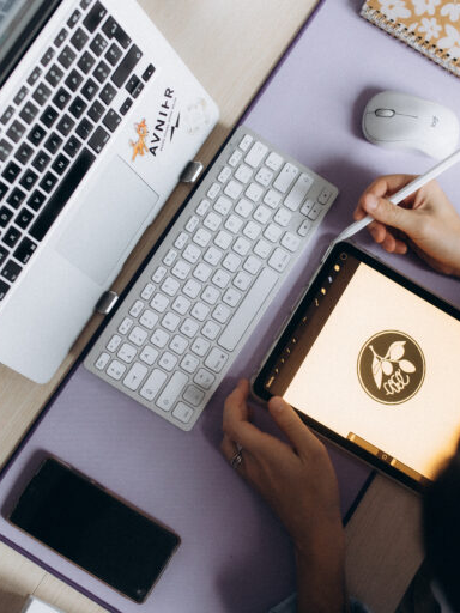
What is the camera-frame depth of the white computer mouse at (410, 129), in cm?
68.7
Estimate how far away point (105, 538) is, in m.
0.625
